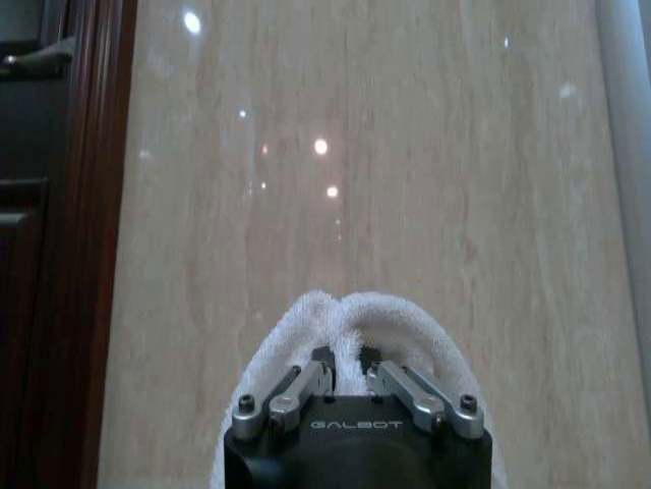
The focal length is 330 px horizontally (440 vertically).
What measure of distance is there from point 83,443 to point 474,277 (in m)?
0.377

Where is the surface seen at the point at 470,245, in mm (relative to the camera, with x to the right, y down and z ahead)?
(133, -4, 316)

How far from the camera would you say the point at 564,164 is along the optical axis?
0.322 m

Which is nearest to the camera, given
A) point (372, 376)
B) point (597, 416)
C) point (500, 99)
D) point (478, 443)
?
point (478, 443)

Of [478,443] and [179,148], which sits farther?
[179,148]

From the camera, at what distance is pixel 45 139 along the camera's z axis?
0.468 meters

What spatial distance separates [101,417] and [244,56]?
30.9cm

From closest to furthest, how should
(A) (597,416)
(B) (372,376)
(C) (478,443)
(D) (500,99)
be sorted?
(C) (478,443) → (B) (372,376) → (A) (597,416) → (D) (500,99)

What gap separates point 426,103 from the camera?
339mm

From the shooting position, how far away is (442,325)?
12.05 inches

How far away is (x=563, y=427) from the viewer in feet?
0.945

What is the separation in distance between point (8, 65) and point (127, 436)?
47.9cm

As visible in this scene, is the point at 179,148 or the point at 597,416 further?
the point at 179,148

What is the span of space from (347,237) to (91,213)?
0.253 m

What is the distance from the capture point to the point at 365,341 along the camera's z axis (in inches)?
8.04

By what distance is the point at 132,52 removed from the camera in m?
0.362

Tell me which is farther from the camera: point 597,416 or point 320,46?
point 320,46

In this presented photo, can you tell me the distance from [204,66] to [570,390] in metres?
0.434

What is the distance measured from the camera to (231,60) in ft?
1.178

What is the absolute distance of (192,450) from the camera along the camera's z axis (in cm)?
30.2

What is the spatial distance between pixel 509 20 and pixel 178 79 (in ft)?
1.179

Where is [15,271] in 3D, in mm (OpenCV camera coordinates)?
(-432, 22, 443)

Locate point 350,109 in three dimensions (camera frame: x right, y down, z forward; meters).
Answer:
(0.020, -0.110, 0.343)
